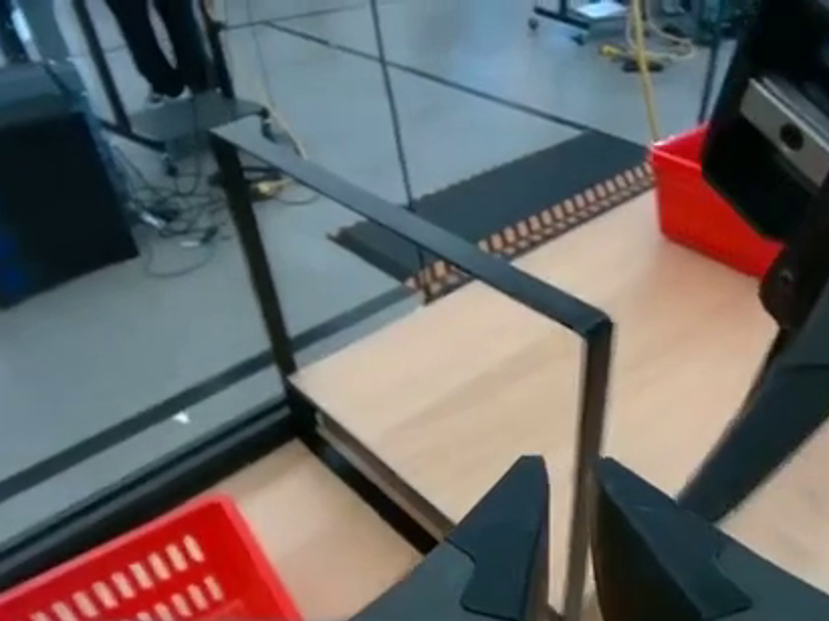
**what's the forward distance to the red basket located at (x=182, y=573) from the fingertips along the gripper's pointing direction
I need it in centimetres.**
around 13.7 cm

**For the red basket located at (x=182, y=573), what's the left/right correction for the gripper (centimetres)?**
15.5 cm to the left

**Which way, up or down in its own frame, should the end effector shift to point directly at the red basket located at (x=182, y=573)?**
down

